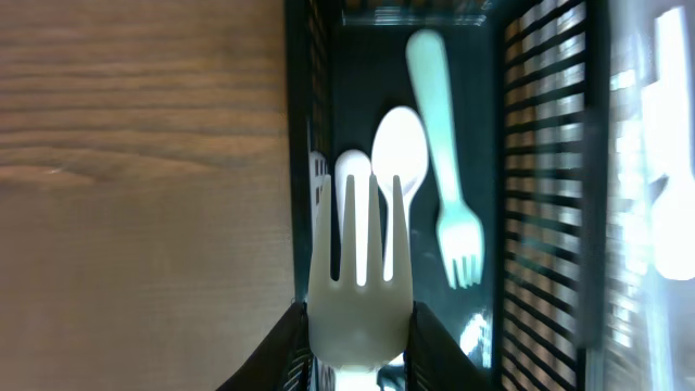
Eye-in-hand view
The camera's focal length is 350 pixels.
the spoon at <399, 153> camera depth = 0.213 meters
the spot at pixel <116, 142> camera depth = 0.214 meters
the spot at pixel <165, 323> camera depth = 0.226 meters
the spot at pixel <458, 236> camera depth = 0.220 meters
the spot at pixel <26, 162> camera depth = 0.214 meters
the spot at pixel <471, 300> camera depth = 0.227 meters
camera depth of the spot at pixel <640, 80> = 0.200 meters
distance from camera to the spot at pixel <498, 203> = 0.221 meters
